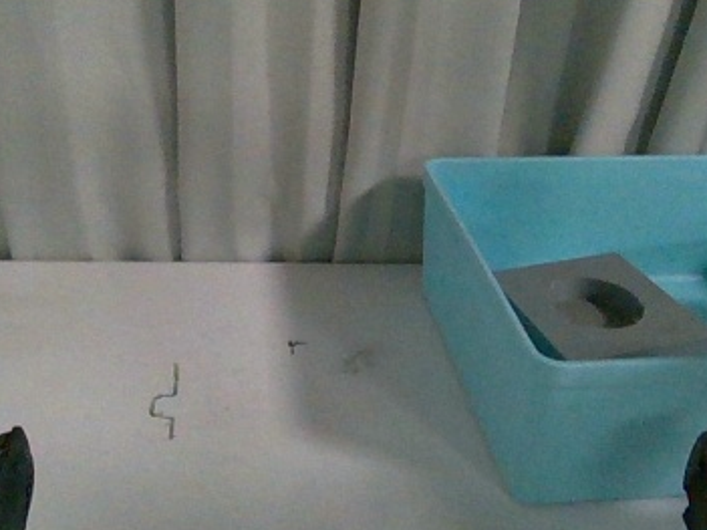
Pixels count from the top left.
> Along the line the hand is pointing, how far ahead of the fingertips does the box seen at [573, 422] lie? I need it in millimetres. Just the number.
228
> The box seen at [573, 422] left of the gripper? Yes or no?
no
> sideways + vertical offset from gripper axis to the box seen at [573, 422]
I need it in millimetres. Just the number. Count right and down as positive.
141, 193
